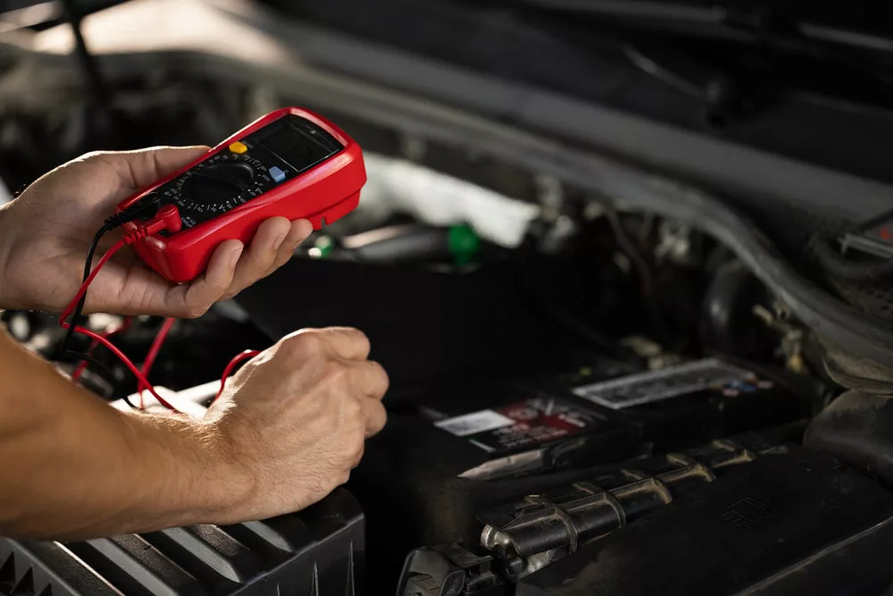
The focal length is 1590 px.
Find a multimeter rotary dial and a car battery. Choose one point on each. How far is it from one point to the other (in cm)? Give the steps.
Multimeter rotary dial: at (219, 184), depth ≈ 82.1 cm
Car battery: at (543, 440), depth ≈ 87.2 cm
Offset across the image ≈ 21.9 cm
Depth offset = 87.2 − 82.1 = 5.1 cm
Distance = √(offset across the image² + depth offset²) = √(21.9² + 5.1²) = 22.5 cm
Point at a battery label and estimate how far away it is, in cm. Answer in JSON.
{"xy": [664, 383], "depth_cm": 95.1}
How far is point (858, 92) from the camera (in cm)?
99.3
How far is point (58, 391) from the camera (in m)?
0.680
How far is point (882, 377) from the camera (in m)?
0.848
